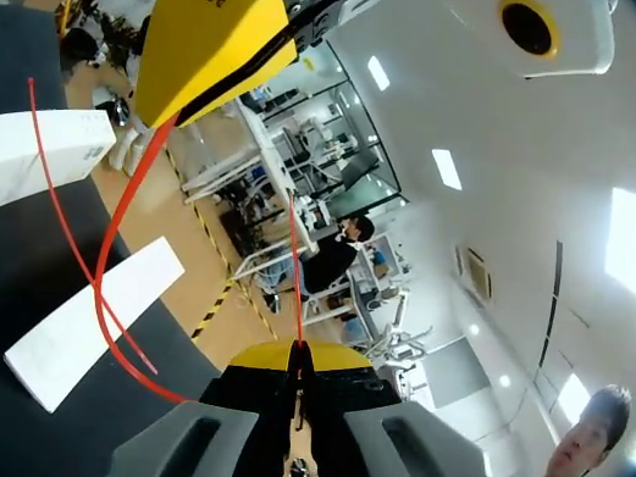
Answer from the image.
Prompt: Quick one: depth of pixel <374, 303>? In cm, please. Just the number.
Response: 291

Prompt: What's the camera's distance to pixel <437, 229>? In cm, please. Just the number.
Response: 464

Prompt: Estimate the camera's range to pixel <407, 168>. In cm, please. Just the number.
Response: 506

